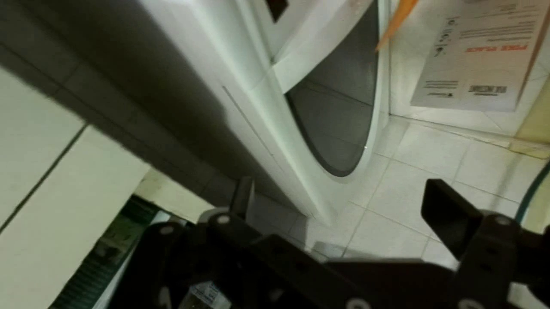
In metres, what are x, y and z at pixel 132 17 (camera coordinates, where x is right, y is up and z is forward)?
(-0.096, 0.092, 0.210)

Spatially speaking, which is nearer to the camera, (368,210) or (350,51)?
(350,51)

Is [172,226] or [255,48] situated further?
[255,48]

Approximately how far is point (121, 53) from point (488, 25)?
1.107 feet

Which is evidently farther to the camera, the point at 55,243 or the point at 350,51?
the point at 350,51

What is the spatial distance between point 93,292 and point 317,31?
0.822 feet

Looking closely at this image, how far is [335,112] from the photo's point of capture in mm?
375

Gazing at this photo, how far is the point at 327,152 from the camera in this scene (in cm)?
39.6

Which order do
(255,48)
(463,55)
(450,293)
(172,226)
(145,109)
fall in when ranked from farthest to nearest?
(145,109) > (463,55) > (255,48) > (172,226) > (450,293)

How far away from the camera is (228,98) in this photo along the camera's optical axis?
24.6cm

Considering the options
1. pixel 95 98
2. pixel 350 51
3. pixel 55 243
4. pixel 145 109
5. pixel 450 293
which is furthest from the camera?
pixel 145 109

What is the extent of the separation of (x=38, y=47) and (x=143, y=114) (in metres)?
0.17

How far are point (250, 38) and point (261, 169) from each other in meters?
0.24

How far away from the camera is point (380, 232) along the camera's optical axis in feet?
1.68

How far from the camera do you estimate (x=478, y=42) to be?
276 mm

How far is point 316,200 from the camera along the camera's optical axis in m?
0.43

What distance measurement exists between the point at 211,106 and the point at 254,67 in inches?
3.78

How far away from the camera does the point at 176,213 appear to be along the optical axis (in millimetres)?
251

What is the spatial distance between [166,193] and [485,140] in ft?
1.68

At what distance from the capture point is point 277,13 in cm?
21.2

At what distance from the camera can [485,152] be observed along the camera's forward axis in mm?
514

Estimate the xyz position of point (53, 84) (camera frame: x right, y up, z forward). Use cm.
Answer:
(-28.1, 8.9, 39.5)

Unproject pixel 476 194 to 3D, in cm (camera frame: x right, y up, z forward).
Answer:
(31.3, -6.0, 49.6)
